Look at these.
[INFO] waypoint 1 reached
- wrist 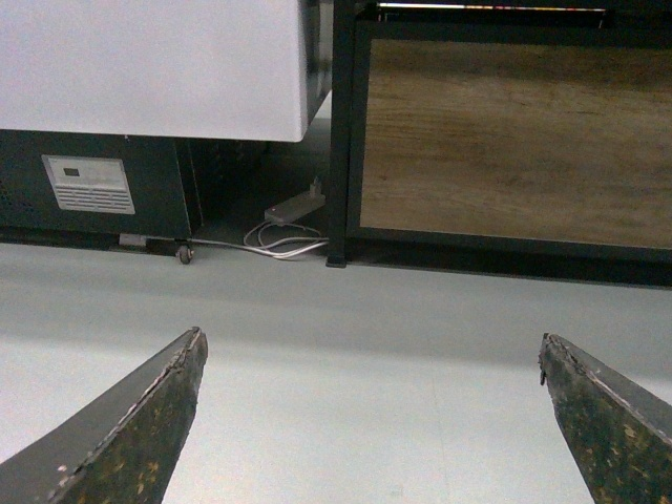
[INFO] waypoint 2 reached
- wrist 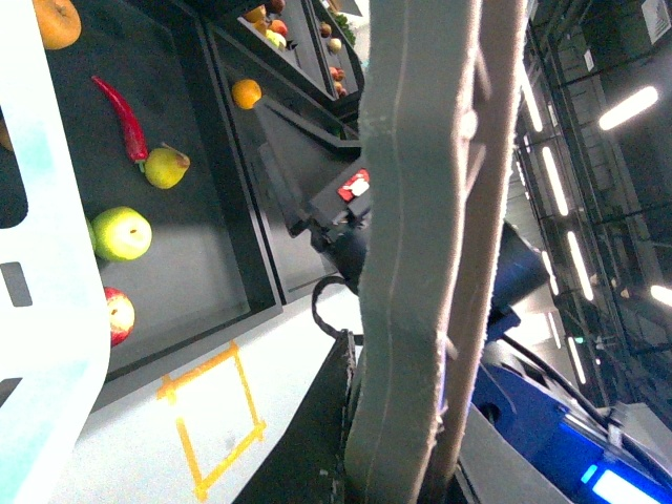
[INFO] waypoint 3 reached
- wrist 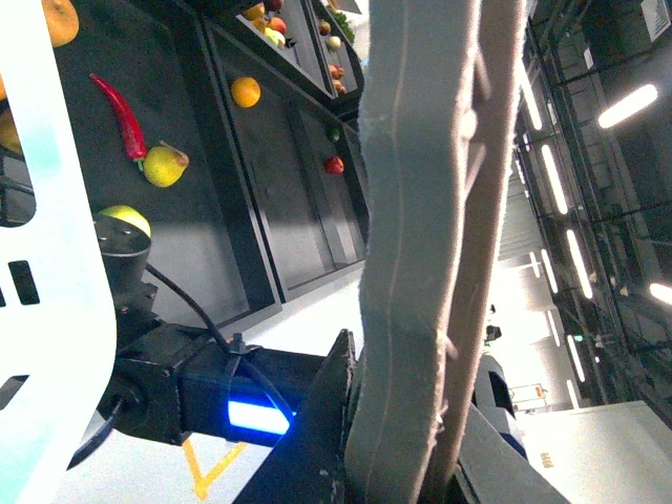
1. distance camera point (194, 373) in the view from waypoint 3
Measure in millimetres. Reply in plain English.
It's about 261 millimeters away.
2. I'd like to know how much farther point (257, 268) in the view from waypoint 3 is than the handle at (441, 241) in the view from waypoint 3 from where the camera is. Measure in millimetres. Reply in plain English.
Something like 849 millimeters.
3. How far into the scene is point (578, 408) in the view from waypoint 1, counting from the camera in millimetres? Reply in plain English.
Roughly 85 millimeters.
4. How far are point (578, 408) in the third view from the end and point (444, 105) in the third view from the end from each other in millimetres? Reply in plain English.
It's about 854 millimeters.
